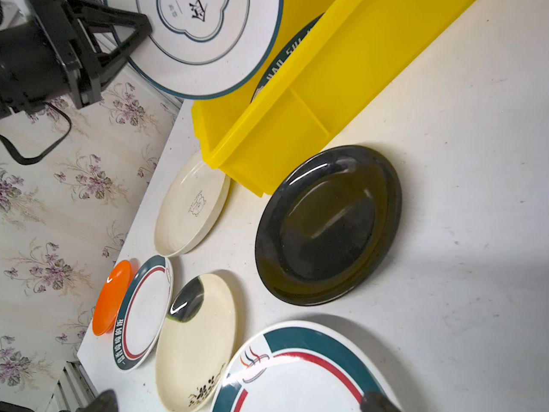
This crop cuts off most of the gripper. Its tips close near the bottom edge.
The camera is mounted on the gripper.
Determine the lateral and vertical displacement of the end effector required to align it with the bright yellow rectangular plastic bin located at (379, 25) in the gripper's own frame.
(A) left 125 mm, down 130 mm
(B) left 125 mm, up 130 mm
(C) right 125 mm, up 130 mm
(D) right 125 mm, down 130 mm
Answer:
C
Say how far the tool tip is from the thin-ringed plate located at (147, 299).
(A) 904 mm
(B) 1882 mm
(C) 3919 mm
(D) 434 mm
Answer:
D
Is the target, the glossy black plate located at (330, 218), left or right of where the fingers are?
(A) right
(B) left
Answer:
A
Question for the scene: gripper goes 400 mm ahead in its facing direction — is the glossy black plate located at (330, 218) still beyond it?
(A) Yes
(B) No
Answer:
B
How far must the jaws travel forward to reach the level of the bright yellow rectangular plastic bin located at (379, 25)?
(A) 110 mm
(B) 235 mm
Answer:
B
